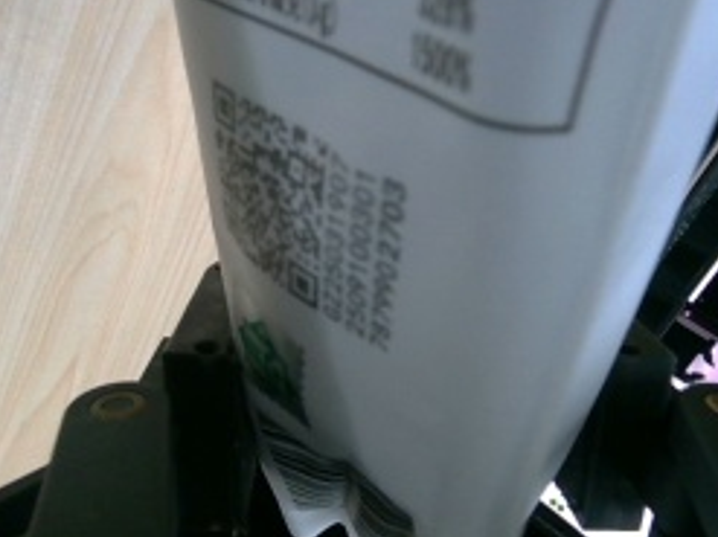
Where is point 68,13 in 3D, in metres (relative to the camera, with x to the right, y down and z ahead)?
(-0.089, -0.078, 0.187)

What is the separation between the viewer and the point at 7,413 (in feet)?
0.869

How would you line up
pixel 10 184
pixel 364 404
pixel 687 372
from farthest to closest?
pixel 687 372, pixel 10 184, pixel 364 404

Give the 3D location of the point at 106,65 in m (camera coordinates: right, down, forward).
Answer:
(-0.085, -0.068, 0.207)

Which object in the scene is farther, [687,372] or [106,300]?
[687,372]

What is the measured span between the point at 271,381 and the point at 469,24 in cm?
5.1

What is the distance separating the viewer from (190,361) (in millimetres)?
80

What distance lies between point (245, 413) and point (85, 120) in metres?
0.167

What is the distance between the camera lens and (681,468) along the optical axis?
0.071 metres

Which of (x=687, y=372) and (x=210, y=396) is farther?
(x=687, y=372)

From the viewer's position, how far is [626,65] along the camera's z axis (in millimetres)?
42

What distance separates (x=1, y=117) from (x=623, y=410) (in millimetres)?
190

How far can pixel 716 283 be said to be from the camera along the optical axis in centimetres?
140.9

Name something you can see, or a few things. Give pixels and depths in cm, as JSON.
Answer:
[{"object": "pouch", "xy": [443, 204], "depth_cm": 5.2}]

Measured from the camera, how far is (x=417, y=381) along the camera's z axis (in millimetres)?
64

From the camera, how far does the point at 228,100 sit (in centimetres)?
6.1

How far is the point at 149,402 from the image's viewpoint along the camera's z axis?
7.1 centimetres

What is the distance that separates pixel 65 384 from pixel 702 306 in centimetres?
145.4
